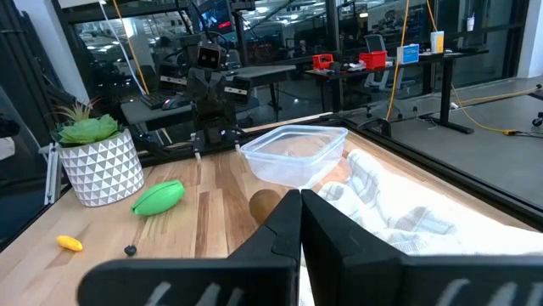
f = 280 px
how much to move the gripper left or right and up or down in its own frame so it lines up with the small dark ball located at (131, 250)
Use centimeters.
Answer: 21.5 cm left, 20.6 cm down.
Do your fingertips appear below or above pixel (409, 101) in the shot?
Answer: Below.
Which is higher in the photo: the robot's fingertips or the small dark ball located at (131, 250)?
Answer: The robot's fingertips.
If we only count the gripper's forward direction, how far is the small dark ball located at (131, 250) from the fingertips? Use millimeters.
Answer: 213 mm.
